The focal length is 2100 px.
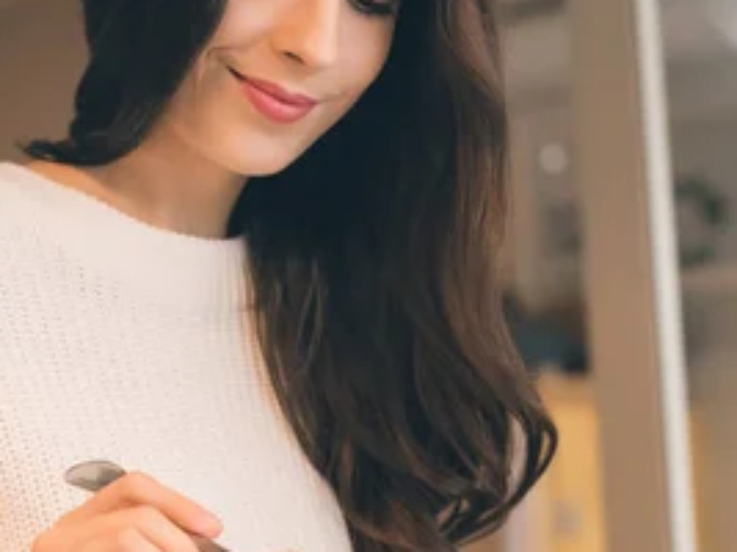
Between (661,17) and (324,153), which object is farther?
(661,17)

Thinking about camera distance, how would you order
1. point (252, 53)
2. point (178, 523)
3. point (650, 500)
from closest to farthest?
point (178, 523), point (252, 53), point (650, 500)

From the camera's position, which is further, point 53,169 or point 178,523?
point 53,169

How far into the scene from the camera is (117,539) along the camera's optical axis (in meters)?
1.05

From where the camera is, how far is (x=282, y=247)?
5.93 feet

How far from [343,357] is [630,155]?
6.08 ft

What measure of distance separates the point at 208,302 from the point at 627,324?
1874 millimetres

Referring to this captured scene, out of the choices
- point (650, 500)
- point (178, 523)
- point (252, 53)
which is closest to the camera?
point (178, 523)

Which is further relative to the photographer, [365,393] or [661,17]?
[661,17]

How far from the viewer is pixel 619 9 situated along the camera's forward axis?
358cm

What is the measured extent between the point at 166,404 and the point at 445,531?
311 millimetres

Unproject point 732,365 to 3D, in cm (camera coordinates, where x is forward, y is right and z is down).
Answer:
(423, 72, 18)

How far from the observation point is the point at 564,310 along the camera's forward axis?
552cm

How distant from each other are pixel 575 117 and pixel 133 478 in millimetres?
2663

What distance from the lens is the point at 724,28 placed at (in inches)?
173

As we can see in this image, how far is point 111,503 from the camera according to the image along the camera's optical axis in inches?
43.0

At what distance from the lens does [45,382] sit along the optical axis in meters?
1.56

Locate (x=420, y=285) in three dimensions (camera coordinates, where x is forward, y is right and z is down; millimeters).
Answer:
(1777, 44, 8)

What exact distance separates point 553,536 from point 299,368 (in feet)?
13.0

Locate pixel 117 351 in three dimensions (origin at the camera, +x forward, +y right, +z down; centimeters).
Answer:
(163, -20, 6)

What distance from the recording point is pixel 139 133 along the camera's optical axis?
1684 millimetres

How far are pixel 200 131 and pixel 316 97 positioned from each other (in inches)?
3.8

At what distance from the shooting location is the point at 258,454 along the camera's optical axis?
1.67 m
